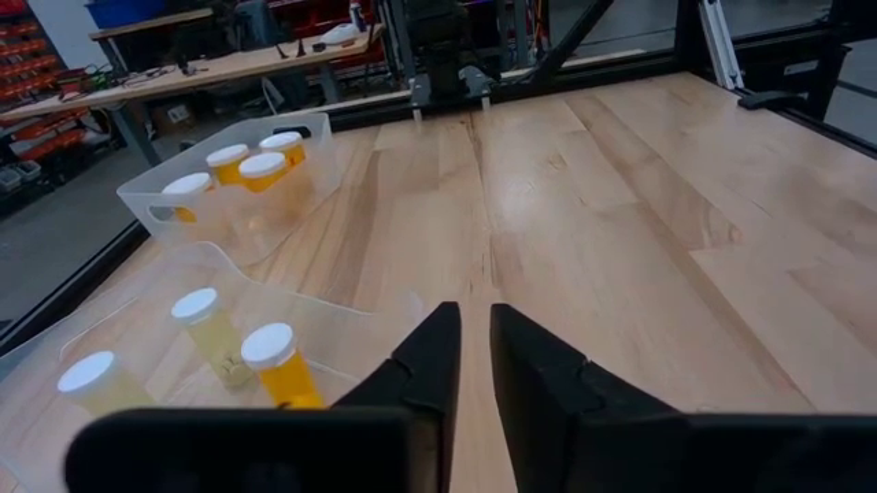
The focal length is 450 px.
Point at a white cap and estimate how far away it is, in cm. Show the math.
Pixel: (269, 344)
Edges: (243, 360), (293, 334)
Size in the image = sqrt((293 - 243)**2 + (360 - 334)**2) = 56 px
True size ~ 2.6 cm
Distance = focal length * true size / size in the image = 450 * 2.6 / 56 = 20.9 cm
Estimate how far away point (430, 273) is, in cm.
35.7
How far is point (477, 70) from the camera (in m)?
0.712
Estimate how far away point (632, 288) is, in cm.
30.3
